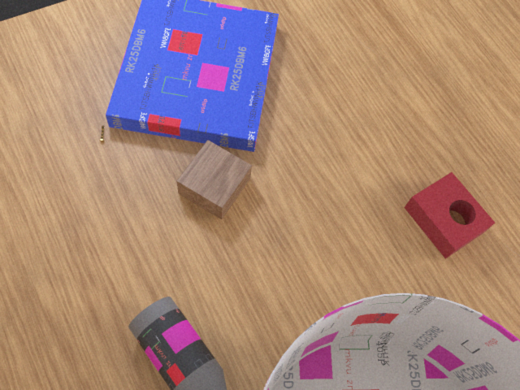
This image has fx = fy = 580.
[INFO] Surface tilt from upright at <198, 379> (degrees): 89
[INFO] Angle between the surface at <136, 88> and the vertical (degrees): 90
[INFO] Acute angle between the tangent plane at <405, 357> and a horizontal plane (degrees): 0
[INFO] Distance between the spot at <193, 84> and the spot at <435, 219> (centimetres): 32
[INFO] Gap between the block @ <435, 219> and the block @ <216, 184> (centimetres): 18
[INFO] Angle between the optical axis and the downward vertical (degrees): 25
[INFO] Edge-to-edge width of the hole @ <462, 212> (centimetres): 3
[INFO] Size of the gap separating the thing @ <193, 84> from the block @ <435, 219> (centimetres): 19
